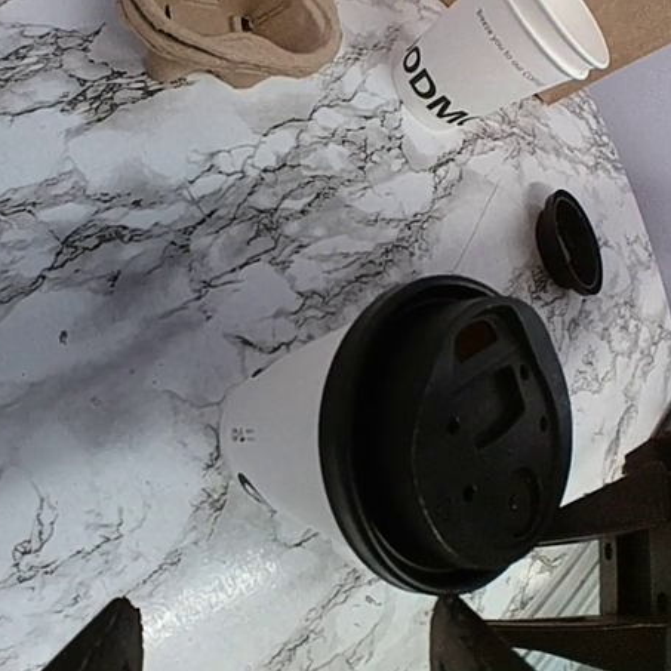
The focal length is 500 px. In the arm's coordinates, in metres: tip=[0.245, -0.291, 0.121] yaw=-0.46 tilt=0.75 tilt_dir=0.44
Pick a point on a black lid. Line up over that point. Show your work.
Black lid: at (446, 408)
Going straight down, the gripper lands at: (147, 528)
Gap right in the image ≈ 0.037 m
Gap up in the image ≈ 0.044 m
Image right, in the arm's axes = (cos(yaw), sin(yaw)) = (cos(-0.46), sin(-0.46)) = (0.896, -0.444)
Image up, in the arm's axes = (-sin(yaw), cos(yaw)) = (0.444, 0.896)
Move = gap right × image right + gap up × image up = 0.037 × (0.896, -0.444) + 0.044 × (0.444, 0.896) = (0.053, 0.023) m
Target = tip + move = (0.245, -0.291) + (0.053, 0.023) = (0.298, -0.268) m
Length of the move = √(0.053² + 0.023²) = 0.058 m
Lined up already (within 0.02 m)? 0.058 ≥ 0.02, so no
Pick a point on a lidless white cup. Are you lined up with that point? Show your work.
Lidless white cup: at (493, 52)
Going straight down, the gripper lands at: (147, 528)
Gap right in the image ≈ 0.155 m
Gap up in the image ≈ 0.239 m
Image right, in the arm's axes = (cos(yaw), sin(yaw)) = (cos(-0.46), sin(-0.46)) = (0.896, -0.444)
Image up, in the arm's axes = (-sin(yaw), cos(yaw)) = (0.444, 0.896)
Move = gap right × image right + gap up × image up = 0.155 × (0.896, -0.444) + 0.239 × (0.444, 0.896) = (0.245, 0.145) m
Target = tip + move = (0.245, -0.291) + (0.245, 0.145) = (0.490, -0.146) m
Length of the move = √(0.245² + 0.145²) = 0.285 m
Lined up (within 0.02 m)? 0.285 ≥ 0.02, so no
